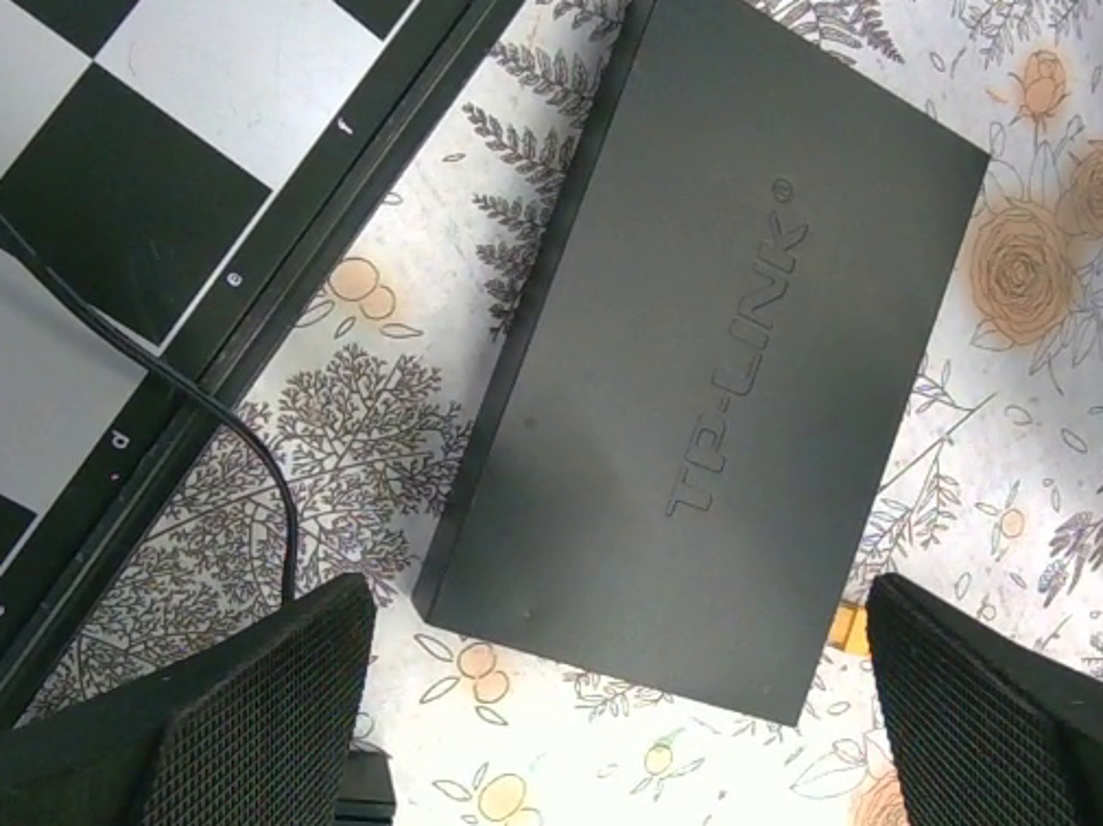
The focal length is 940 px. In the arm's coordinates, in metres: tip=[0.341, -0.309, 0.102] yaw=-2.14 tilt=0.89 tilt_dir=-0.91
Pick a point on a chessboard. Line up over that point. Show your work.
Chessboard: pixel (145, 193)
Spot straight below the gripper: (519, 534)
Error right in the picture ≈ -0.072 m
Error up in the picture ≈ 0.066 m
Picture right, in the arm's axes = (cos(yaw), sin(yaw)) = (cos(-2.14), sin(-2.14)) = (-0.539, -0.842)
Picture up, in the arm's axes = (-sin(yaw), cos(yaw)) = (0.842, -0.539)
Move = error right × picture right + error up × picture up = -0.072 × (-0.539, -0.842) + 0.066 × (0.842, -0.539) = (0.094, 0.025) m
Goal = tip + move = (0.341, -0.309) + (0.094, 0.025) = (0.435, -0.284) m
Length of the move = √(0.094² + 0.025²) = 0.097 m
Lined up before moving (within 0.02 m)? 0.097 ≥ 0.02, so no
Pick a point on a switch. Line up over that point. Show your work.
Switch: pixel (724, 346)
Spot straight below the gripper: (519, 534)
Error right in the picture ≈ 0.049 m
Error up in the picture ≈ 0.043 m
Picture right, in the arm's axes = (cos(yaw), sin(yaw)) = (cos(-2.14), sin(-2.14)) = (-0.539, -0.842)
Picture up, in the arm's axes = (-sin(yaw), cos(yaw)) = (0.842, -0.539)
Move = error right × picture right + error up × picture up = 0.049 × (-0.539, -0.842) + 0.043 × (0.842, -0.539) = (0.010, -0.064) m
Goal = tip + move = (0.341, -0.309) + (0.010, -0.064) = (0.351, -0.373) m
Length of the move = √(0.010² + (-0.064)²) = 0.065 m
Lined up before moving (within 0.02 m)? 0.065 ≥ 0.02, so no
